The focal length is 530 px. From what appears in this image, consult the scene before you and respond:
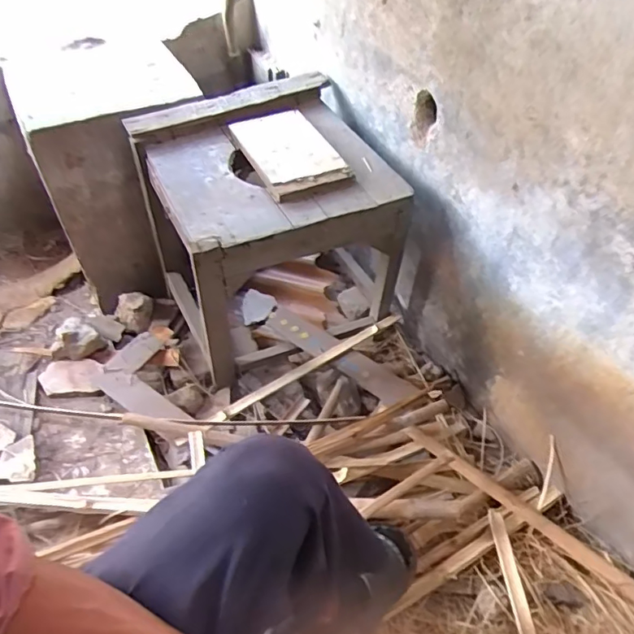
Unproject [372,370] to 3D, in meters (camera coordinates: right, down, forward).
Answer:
(0.123, 0.117, 1.174)

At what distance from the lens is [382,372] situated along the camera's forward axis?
1.174m

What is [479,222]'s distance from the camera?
0.944 metres

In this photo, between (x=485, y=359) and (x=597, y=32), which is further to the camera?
(x=485, y=359)

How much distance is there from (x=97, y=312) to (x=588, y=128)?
112.6cm

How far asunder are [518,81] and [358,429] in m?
0.620

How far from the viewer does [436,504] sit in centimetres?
92.0

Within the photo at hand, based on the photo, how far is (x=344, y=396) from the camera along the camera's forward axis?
1164 mm

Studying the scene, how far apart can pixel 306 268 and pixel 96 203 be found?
522 millimetres

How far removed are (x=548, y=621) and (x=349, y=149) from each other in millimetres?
906

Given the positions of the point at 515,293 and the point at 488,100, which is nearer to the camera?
the point at 488,100

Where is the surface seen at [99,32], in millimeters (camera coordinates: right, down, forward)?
(-550, -721, 1347)

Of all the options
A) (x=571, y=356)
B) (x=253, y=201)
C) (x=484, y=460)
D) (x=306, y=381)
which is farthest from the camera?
(x=306, y=381)

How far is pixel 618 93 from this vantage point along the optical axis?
2.071 ft

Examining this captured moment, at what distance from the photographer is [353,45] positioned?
1130 mm

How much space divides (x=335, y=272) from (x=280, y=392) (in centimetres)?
44.6

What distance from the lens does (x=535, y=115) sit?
76.1 cm

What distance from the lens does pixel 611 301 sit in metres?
0.753

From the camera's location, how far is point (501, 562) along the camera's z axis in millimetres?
920

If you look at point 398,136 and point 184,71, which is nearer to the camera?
point 398,136

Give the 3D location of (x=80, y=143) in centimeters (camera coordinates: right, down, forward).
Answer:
(-47.6, -35.0, 107.2)

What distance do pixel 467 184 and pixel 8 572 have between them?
33.04 inches

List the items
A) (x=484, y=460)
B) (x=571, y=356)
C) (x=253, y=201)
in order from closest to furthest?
(x=571, y=356)
(x=253, y=201)
(x=484, y=460)
